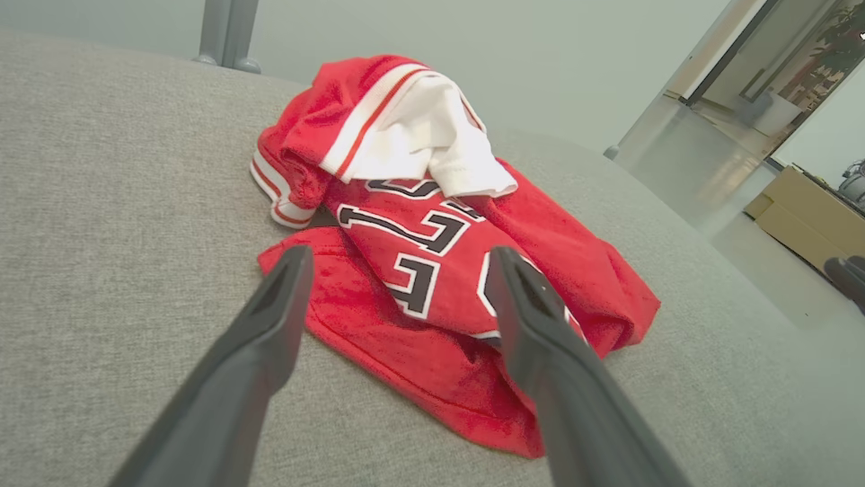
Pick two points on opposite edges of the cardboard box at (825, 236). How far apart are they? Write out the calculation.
Actual span ≈ 30.1 cm
Edges: (808, 261), (850, 204)
Apparent span = sqrt((850 - 808)^2 + (261 - 204)^2) = 71 px
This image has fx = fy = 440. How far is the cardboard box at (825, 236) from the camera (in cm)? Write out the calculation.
Depth = focal length * actual span / apparent span = 440 * 30.1 / 71 = 186.5 cm
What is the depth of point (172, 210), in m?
0.22
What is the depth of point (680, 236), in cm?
48.9
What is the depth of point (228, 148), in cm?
27.4
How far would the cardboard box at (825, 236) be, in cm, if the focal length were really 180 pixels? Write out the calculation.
Depth = focal length * actual span / apparent span = 180 * 30.1 / 71 = 76.3 cm
